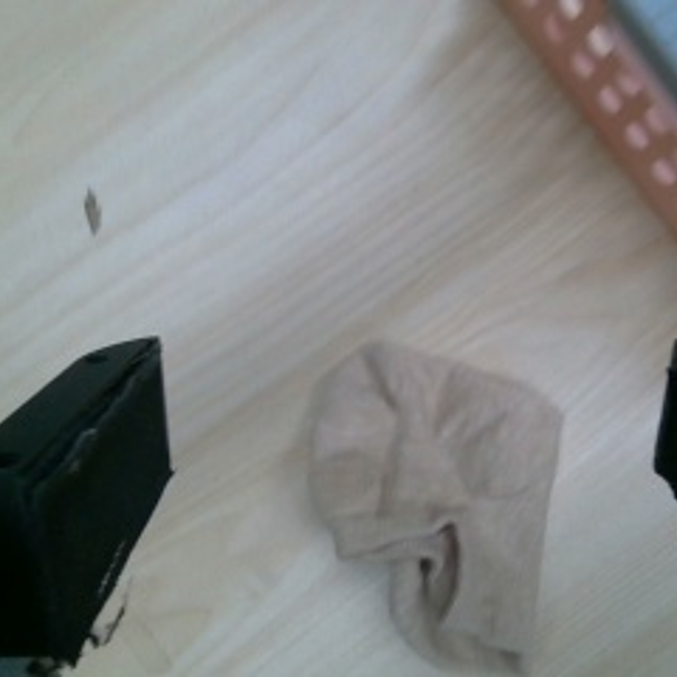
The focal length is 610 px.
Q1. 40 millimetres: is the beige sock at pixel <438, 435> wider than that? Format: JSON
A1. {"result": true}

